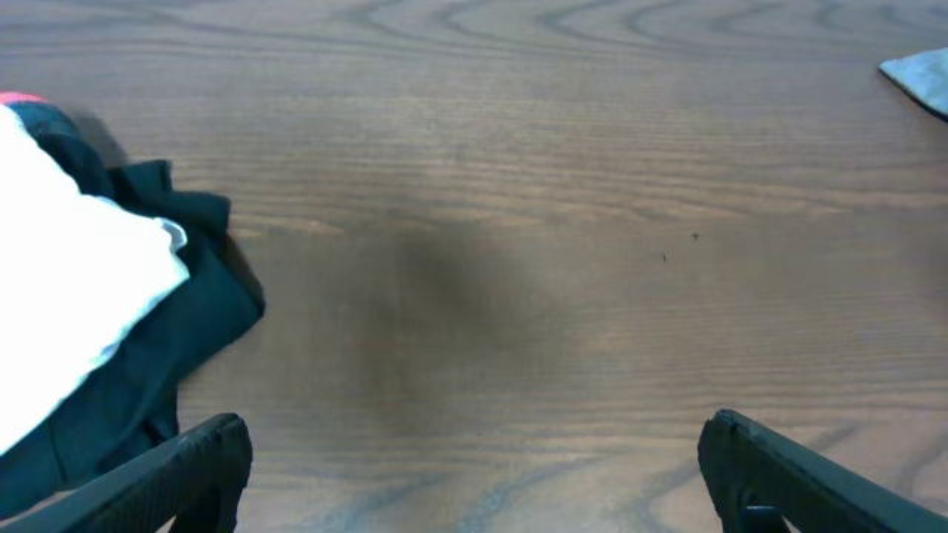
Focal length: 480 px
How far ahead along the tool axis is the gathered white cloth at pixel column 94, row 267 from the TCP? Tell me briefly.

About 0.157m along the axis.

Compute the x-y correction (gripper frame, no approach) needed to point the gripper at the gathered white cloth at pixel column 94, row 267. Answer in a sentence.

Go 0.205m left and 0.040m down.

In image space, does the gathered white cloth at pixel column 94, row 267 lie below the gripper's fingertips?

No.

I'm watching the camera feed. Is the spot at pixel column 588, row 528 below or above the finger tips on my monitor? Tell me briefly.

The spot at pixel column 588, row 528 appears below the finger tips in the photo.

